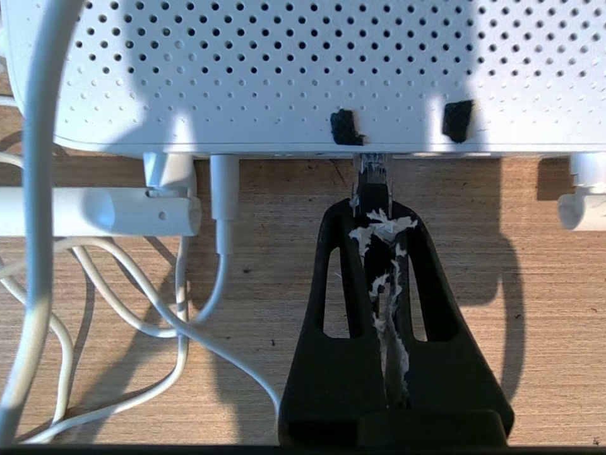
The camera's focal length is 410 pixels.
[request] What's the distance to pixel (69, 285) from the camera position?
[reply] That's 14.7 centimetres.
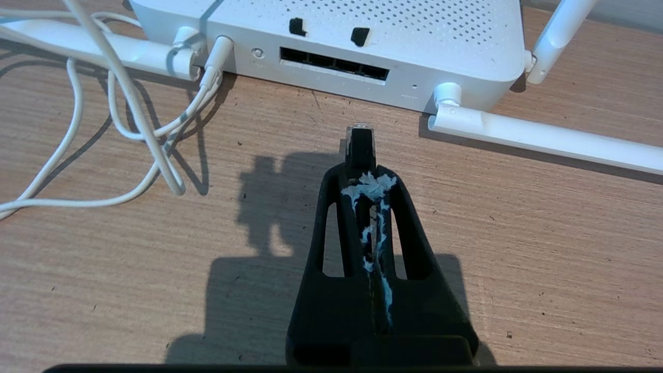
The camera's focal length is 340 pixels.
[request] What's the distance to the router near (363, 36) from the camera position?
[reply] That's 15.5 centimetres.
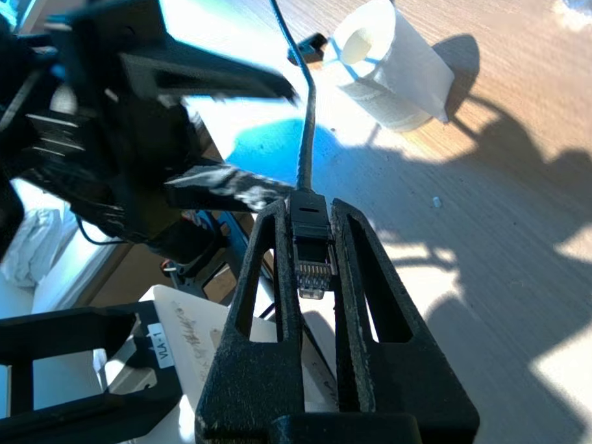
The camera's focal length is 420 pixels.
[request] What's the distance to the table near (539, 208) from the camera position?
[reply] That's 32.9 centimetres.
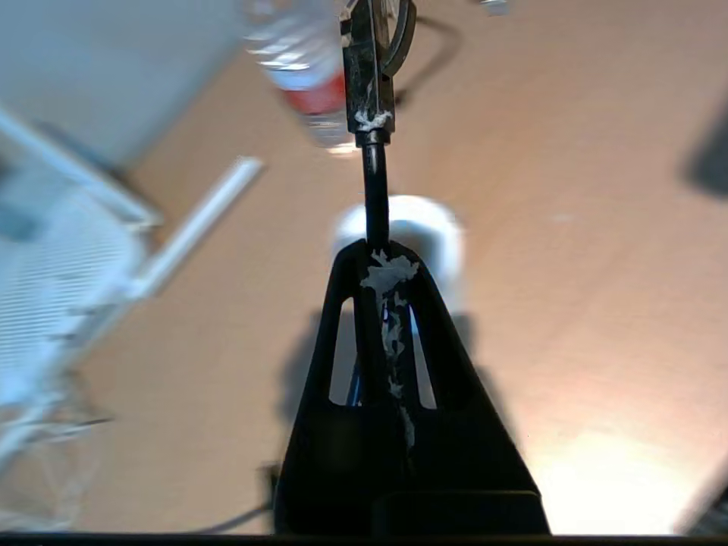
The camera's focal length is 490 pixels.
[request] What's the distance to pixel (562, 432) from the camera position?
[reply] That's 41.3 centimetres.
